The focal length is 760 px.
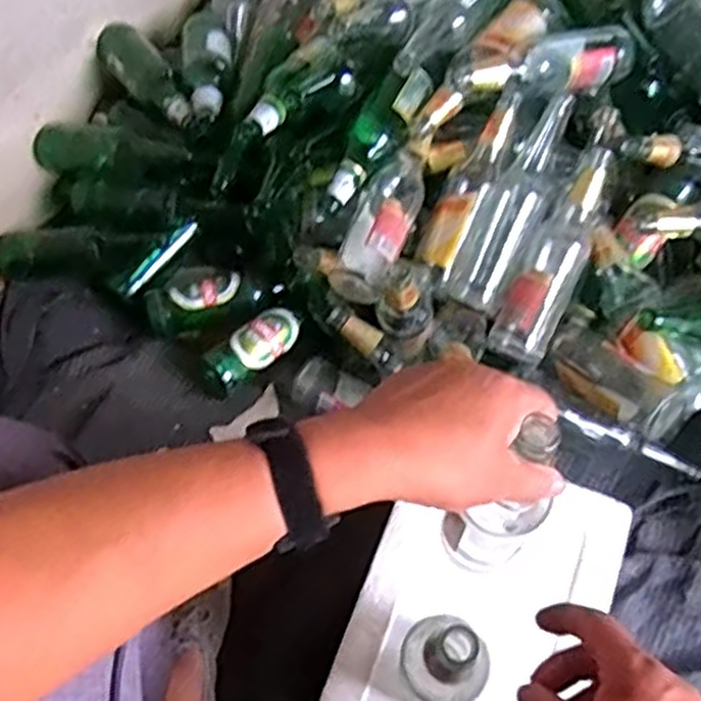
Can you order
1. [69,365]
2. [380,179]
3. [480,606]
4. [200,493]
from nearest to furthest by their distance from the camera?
[200,493] → [480,606] → [380,179] → [69,365]

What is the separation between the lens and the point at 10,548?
1.036 feet

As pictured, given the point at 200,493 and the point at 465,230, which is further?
the point at 465,230

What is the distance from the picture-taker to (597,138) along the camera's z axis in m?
0.965

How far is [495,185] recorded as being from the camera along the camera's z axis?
92.9 centimetres

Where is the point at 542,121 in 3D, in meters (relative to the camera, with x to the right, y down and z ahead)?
(0.227, -0.271, 0.897)

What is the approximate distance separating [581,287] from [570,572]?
0.350 meters

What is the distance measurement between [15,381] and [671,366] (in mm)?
835

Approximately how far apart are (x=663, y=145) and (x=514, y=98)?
18.7 centimetres

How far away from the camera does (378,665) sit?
2.335 ft

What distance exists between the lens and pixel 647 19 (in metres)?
1.020

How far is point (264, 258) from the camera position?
1103mm

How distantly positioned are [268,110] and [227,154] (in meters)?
0.092

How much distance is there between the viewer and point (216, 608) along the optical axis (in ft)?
2.673

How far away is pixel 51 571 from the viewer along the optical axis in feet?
1.040

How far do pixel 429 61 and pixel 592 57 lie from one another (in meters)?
0.200

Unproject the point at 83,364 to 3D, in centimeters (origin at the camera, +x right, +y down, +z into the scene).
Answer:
(-36.5, 1.9, 102.8)

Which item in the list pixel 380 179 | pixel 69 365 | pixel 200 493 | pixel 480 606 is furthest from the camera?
pixel 69 365

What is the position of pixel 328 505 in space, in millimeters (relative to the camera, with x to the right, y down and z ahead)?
(-11, 76, 372)

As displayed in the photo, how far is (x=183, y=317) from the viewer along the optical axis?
3.397 feet

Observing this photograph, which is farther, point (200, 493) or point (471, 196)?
point (471, 196)

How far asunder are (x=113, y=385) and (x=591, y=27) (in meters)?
0.782
